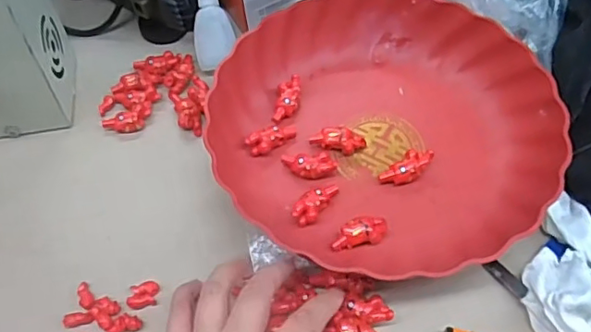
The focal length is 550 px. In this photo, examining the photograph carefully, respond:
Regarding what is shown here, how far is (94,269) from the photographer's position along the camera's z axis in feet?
1.240

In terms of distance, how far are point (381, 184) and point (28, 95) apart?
0.893ft

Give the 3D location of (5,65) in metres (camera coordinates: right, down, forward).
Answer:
(-0.205, -0.071, 0.391)

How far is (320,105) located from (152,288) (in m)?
0.196

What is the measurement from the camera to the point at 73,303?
14.23 inches

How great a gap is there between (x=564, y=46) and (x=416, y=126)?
0.125 metres

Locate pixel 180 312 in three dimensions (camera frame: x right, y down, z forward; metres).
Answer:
(-0.069, 0.087, 0.331)

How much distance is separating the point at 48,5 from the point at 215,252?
0.236 m

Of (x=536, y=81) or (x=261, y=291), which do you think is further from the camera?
(x=536, y=81)

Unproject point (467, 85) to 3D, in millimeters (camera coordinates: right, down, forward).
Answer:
(137, -64, 442)

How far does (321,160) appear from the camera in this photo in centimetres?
40.8

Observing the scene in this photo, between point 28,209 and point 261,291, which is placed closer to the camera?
point 261,291

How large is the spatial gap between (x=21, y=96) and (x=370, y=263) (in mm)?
285

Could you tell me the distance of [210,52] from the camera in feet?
1.558

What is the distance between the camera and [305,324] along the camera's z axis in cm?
30.8

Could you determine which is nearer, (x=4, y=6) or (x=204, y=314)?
(x=204, y=314)

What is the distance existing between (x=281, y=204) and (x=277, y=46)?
14.0cm

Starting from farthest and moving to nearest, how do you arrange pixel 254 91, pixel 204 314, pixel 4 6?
pixel 254 91
pixel 4 6
pixel 204 314

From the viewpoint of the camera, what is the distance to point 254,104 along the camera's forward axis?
44.6cm

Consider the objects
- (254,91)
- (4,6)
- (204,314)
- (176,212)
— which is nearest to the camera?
(204,314)

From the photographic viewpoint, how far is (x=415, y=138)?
43.1 centimetres

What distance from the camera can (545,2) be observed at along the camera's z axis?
1.393ft

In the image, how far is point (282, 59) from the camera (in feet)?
1.506
